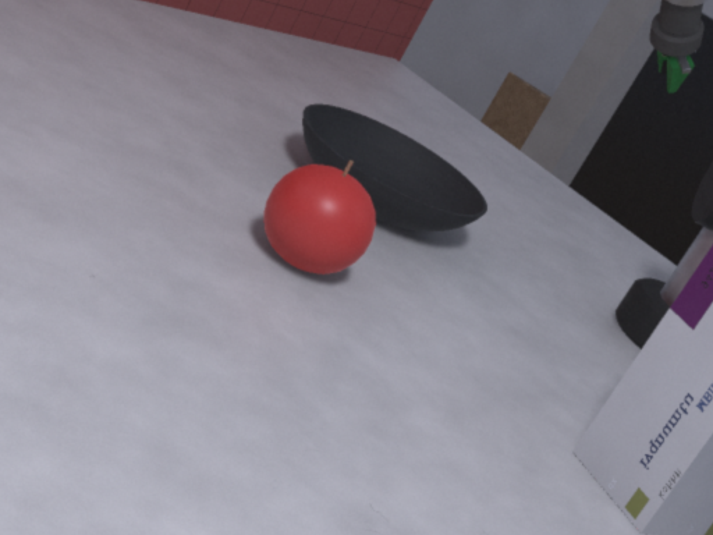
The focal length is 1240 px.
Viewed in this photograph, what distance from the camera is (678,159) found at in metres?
2.56

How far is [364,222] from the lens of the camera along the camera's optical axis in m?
0.72

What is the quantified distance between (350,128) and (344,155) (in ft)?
0.08

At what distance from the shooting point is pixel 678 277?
936 millimetres

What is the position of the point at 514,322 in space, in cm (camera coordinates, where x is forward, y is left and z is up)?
(84.6, -10.8, -3.7)

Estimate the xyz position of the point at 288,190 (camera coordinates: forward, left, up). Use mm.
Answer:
(716, 39, 44)

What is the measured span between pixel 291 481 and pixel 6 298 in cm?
14.9

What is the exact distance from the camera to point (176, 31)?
3.475 ft

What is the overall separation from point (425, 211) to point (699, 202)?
0.745 ft

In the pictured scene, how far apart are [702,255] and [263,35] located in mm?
494

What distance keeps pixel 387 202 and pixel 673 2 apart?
565 mm

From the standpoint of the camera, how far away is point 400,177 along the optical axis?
3.177 feet

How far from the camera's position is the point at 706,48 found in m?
2.52

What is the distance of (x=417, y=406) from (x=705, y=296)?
163 millimetres

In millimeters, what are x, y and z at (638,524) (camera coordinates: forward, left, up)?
(659, -150, -136)

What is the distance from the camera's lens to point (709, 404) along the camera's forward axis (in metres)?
0.64

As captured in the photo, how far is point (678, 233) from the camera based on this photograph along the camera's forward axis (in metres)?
2.56

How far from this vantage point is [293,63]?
116.1 centimetres
